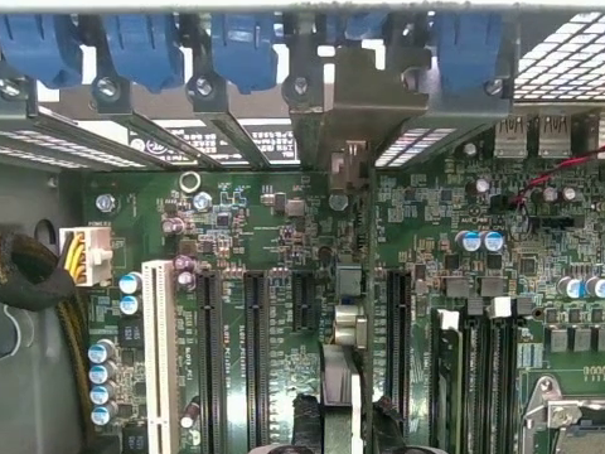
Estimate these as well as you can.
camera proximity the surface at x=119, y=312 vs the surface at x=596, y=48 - the surface at x=596, y=48
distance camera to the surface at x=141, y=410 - 21.6cm
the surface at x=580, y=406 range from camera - 21.0cm
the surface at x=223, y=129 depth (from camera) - 13.2cm
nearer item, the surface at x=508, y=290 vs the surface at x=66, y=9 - the surface at x=66, y=9
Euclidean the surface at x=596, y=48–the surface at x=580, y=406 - 16.0cm
